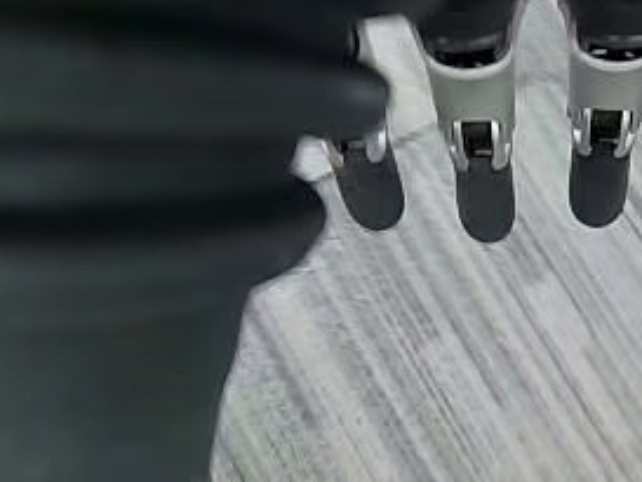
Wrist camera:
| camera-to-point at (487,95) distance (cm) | 15.6 |
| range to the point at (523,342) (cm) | 61.6 |
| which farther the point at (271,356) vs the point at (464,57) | point at (271,356) |
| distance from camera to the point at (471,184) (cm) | 18.2 |
